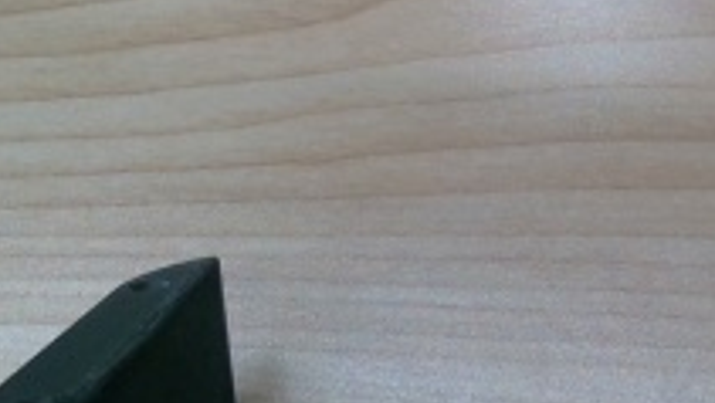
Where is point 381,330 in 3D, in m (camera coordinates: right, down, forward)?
(0.004, 0.019, 0.107)

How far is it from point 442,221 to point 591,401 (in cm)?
3.6

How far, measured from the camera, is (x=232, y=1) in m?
0.146

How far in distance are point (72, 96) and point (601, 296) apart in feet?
0.317

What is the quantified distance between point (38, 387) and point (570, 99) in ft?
0.304

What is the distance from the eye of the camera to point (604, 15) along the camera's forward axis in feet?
0.438

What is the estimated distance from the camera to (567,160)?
118 millimetres

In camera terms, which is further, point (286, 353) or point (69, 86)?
point (69, 86)

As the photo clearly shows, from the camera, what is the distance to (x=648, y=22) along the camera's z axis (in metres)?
0.131

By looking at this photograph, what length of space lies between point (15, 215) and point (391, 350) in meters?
0.065

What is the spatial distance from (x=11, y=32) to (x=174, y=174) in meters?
0.048

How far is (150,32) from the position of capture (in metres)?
0.145

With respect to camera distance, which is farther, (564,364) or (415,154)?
(415,154)

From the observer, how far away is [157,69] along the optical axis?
0.139 m

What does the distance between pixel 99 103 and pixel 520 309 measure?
0.081 metres

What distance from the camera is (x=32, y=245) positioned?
123 mm

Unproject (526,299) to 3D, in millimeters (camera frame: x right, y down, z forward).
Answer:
(25, 14, 106)

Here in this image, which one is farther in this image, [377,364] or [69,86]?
[69,86]

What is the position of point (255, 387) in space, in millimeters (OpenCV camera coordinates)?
(-14, 26, 105)

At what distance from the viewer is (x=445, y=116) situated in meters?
0.126

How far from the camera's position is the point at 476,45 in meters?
0.133
